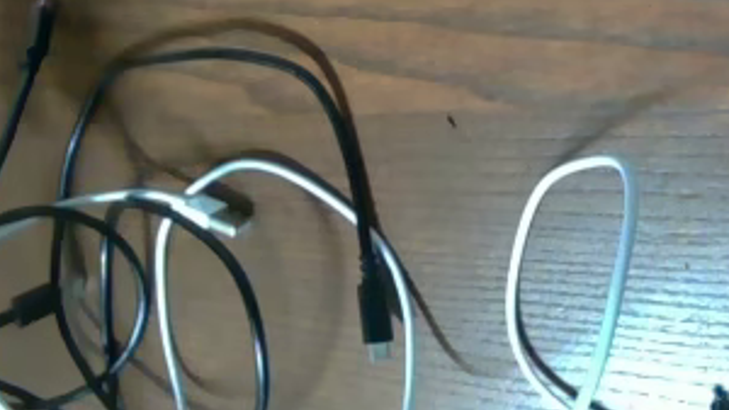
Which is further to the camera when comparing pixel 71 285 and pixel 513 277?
pixel 71 285

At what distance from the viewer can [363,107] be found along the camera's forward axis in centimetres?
27.1

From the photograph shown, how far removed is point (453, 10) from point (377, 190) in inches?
2.63

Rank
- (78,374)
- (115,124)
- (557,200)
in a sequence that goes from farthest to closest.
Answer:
(78,374) > (115,124) > (557,200)

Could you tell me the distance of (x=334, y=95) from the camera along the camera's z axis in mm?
277

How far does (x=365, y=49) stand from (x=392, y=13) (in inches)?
0.62

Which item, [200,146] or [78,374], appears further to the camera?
[78,374]

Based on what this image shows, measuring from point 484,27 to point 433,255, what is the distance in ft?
0.254

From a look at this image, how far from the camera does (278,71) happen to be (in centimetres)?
28.9

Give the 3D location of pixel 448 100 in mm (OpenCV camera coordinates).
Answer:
(27, -34, 252)

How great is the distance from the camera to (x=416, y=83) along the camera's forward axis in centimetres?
25.8

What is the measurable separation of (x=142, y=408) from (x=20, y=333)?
9.0 cm

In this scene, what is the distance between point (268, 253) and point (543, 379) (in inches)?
4.60

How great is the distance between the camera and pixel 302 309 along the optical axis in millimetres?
305

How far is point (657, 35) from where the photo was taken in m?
0.212

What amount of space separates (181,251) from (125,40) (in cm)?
9.0

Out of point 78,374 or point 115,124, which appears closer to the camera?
point 115,124

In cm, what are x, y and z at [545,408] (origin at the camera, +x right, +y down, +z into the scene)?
(5.9, 6.7, 25.4)

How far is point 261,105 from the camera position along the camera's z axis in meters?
0.296

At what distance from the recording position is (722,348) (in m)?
0.218

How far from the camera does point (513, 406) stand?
26.0 centimetres

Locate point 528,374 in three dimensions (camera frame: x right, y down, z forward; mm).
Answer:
(54, 55, 254)

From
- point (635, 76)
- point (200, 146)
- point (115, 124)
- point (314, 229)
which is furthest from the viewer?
point (115, 124)
